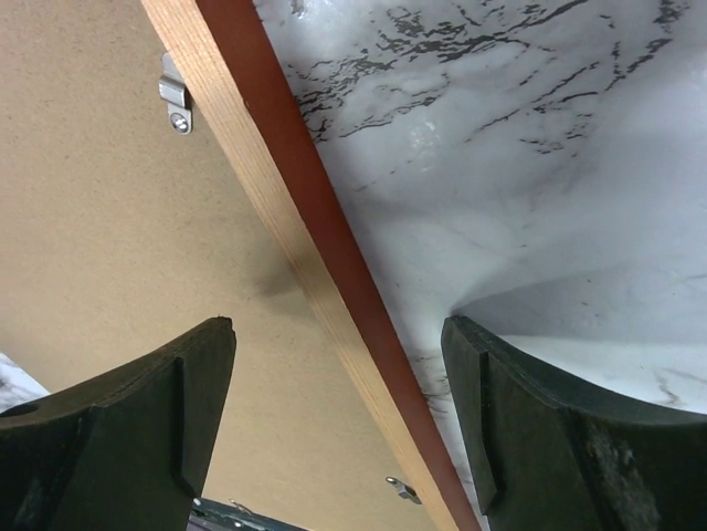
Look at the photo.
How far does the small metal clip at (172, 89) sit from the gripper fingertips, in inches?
About 3 in.

